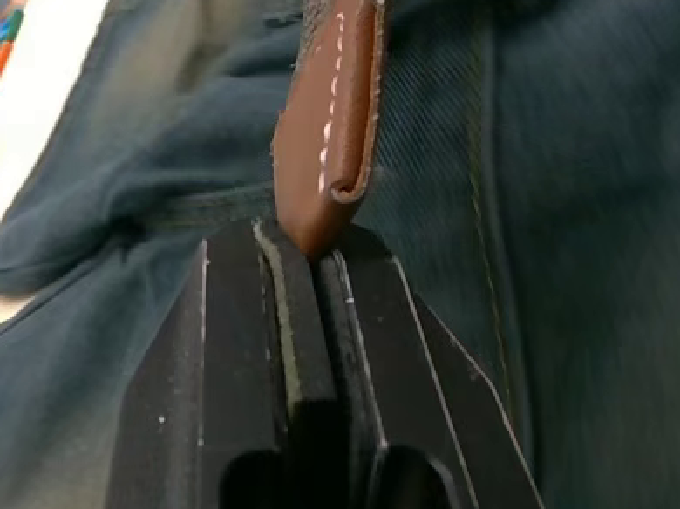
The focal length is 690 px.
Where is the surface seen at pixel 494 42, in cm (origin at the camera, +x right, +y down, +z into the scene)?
(3.8, -5.2, 17.1)

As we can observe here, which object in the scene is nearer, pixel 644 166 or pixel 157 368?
pixel 157 368

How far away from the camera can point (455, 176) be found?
0.540ft

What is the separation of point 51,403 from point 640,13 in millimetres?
238

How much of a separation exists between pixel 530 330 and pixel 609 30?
0.066 meters

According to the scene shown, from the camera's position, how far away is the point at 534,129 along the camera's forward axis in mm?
156

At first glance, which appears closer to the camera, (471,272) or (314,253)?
(314,253)

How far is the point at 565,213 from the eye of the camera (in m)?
0.148

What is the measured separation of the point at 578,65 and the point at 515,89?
15 mm

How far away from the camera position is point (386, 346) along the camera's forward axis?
0.220 ft

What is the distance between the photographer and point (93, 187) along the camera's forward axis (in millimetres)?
293

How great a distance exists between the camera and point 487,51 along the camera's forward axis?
17.1 centimetres

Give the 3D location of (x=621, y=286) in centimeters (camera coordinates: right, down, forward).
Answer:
(5.2, 0.6, 13.5)

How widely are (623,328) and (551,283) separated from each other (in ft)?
0.058

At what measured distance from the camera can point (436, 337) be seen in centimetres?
7.0

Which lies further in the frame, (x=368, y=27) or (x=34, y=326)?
(x=34, y=326)

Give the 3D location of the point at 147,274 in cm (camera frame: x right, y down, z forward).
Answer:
(-7.2, 0.8, 25.0)

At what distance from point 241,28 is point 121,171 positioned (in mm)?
78

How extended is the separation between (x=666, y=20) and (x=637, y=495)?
3.55 inches

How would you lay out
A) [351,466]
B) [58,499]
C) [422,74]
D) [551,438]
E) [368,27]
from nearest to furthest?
1. [351,466]
2. [368,27]
3. [551,438]
4. [422,74]
5. [58,499]

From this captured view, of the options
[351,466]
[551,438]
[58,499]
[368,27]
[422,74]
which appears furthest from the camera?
[58,499]

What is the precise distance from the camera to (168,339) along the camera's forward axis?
68 mm

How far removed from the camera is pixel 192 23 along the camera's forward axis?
0.997 feet
